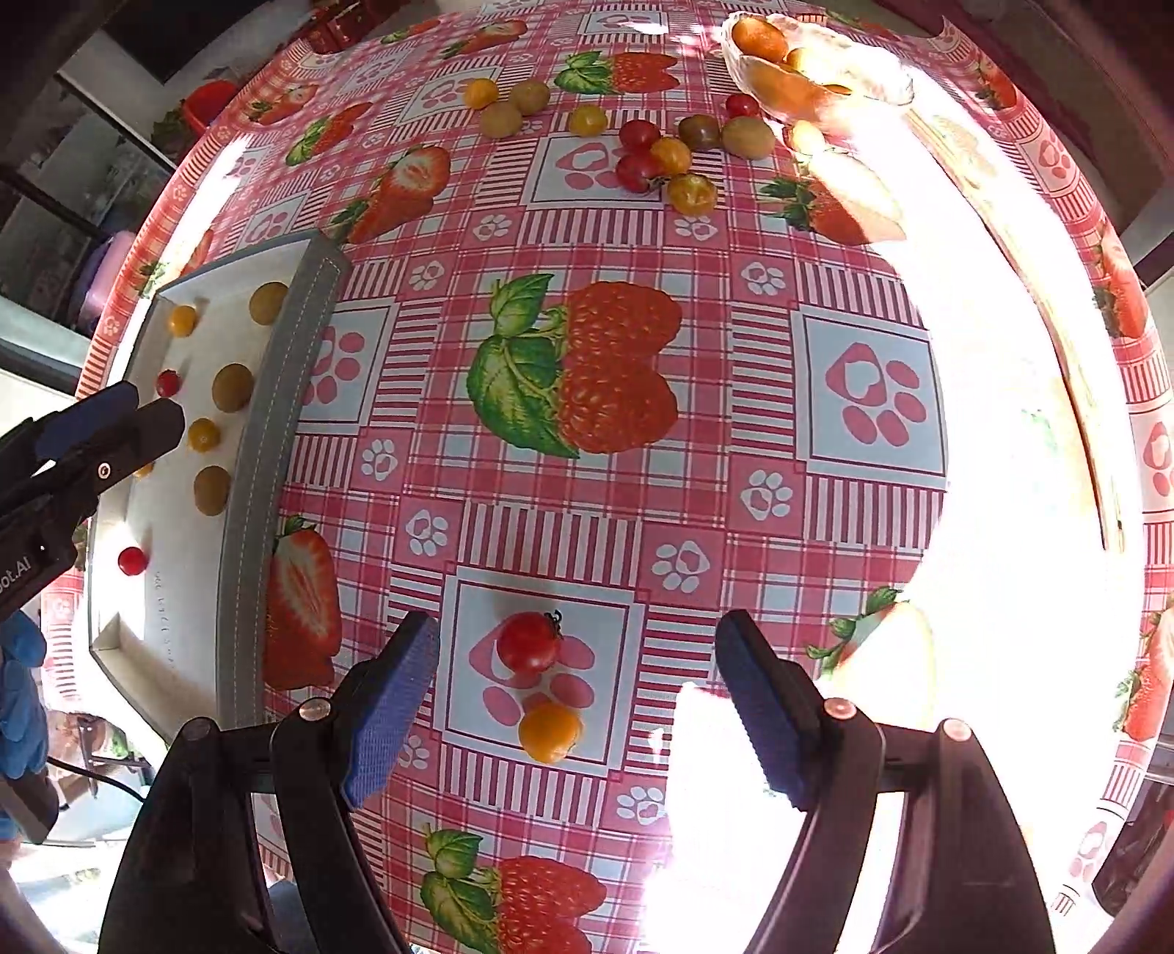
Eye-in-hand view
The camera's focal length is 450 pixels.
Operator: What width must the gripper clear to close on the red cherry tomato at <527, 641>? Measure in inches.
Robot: 0.8
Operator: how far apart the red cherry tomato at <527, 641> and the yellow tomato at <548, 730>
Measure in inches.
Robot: 1.3
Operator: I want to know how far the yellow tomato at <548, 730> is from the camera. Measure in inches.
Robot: 5.4
